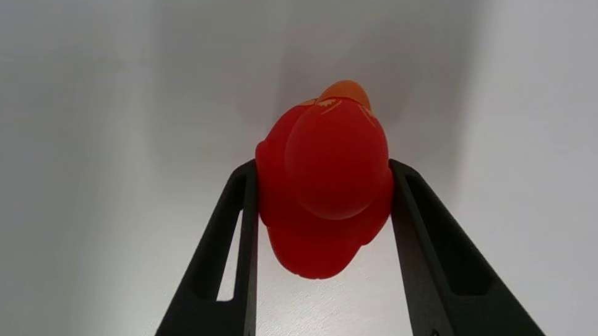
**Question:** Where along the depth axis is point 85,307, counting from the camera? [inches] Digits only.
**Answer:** 5.7

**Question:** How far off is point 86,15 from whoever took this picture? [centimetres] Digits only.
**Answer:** 13.2

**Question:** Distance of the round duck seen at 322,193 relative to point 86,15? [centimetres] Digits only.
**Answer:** 10.0

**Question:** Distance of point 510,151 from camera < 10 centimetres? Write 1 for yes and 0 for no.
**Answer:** 0

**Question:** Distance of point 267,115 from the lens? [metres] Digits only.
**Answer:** 0.138

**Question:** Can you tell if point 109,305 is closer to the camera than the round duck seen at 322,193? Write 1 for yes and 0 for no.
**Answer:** 0

